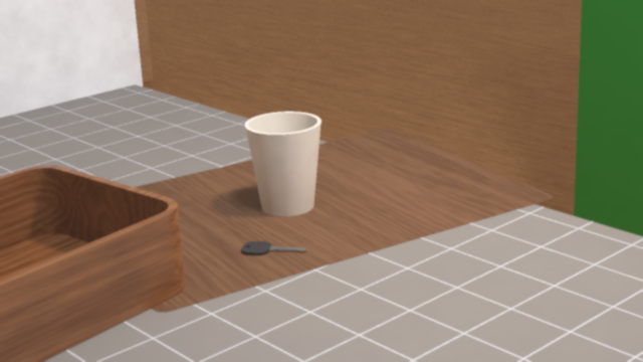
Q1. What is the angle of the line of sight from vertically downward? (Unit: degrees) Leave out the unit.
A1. 70

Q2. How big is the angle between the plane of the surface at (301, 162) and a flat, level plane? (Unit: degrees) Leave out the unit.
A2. 83

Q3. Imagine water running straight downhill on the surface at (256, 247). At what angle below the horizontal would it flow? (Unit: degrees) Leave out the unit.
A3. 1

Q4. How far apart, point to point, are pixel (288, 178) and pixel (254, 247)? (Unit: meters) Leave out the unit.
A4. 0.09

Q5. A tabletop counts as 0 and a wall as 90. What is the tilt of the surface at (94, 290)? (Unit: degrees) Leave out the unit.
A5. 90

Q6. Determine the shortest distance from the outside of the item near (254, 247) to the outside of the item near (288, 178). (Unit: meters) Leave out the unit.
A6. 0.07

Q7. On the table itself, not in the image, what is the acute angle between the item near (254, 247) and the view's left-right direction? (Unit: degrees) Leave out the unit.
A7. 12

